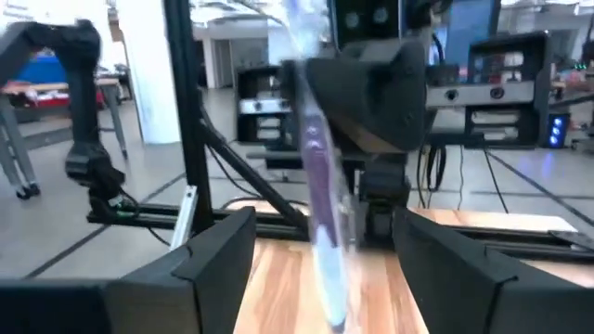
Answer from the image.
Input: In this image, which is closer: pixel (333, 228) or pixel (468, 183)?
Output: Pretty sure it's pixel (333, 228).
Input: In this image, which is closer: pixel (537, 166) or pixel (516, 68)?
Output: Pretty sure it's pixel (516, 68).
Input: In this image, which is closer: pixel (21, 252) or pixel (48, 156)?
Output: Pretty sure it's pixel (21, 252).
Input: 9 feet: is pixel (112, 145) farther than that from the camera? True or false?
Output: true
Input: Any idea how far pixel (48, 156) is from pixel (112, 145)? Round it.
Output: That's roughly 3 feet.
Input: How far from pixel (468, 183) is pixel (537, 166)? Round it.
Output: It's about 4 feet.
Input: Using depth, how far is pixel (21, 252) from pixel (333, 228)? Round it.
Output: Around 8 feet.
